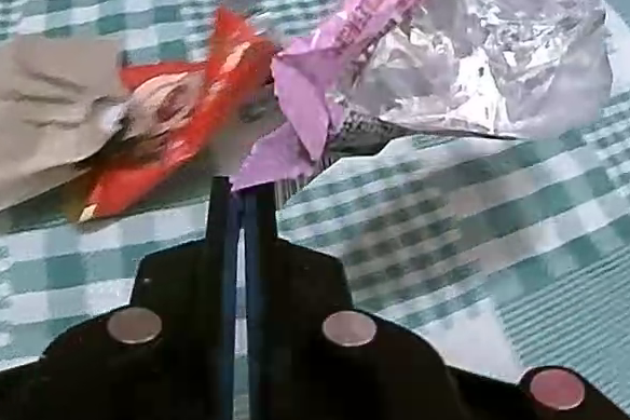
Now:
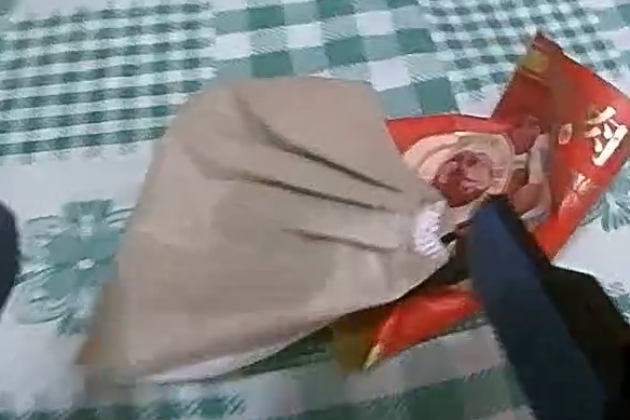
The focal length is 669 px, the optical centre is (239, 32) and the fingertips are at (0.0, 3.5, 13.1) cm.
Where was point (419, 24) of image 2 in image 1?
[173, 2]
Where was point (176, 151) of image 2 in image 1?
out of view
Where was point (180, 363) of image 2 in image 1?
out of view
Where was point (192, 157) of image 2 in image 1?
out of view
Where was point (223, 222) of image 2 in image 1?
out of view
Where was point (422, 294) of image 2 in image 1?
[113, 163]
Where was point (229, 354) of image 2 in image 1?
out of view
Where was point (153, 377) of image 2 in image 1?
out of view
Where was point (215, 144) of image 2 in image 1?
out of view
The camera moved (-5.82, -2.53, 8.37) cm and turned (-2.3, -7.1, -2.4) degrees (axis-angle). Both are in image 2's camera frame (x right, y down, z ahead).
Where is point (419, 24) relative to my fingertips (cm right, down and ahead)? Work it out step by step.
Same point in image 1: (173, 2)
Lens distortion: small
Without the rotation = (173, 2) rotated by (2.3, 7.1, 2.4) degrees = (258, -26)
Disparity in x = 258 - 419 = -161 px
Pixels from centre = 258 - 239 = 19 px
Depth = (focal length * move right - pixels from centre * move ahead) / disparity = (669 * (-5.82) - 19 * 8.37) / (-161) = (-3893.58 - 159.03) / (-161) = -4052.61 / (-161) = 25.2 cm
Right of the camera ≈ 7.0 cm
Down from the camera ≈ -0.3 cm
From the fingertips = (right, down, depth) - fingertips = (7.0, -0.3, 25.2) - (0.0, 3.5, 13.1) = (7.0, -3.8, 12.1) cm
Is that point where the fingertips would close? no
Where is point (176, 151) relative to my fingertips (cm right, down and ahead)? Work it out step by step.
Same point in image 1: out of view, so can't triangulate
Estimated depth ≈ 18.0 cm
Right of the camera = (x - centre x) * depth / focal length = (176 - 239) * 18.0 / 669 = -1.7 cm
Down from the camera = (y - centre y) * depth / focal length = (151 - 32) * 18.0 / 669 = 3.2 cm
From the fingertips = (right, down, depth) - fingertips = (-1.7, 3.2, 18.0) - (0.0, 3.5, 13.1) = (-1.7, -0.3, 4.9) cm
Is that point where the fingertips would close? no
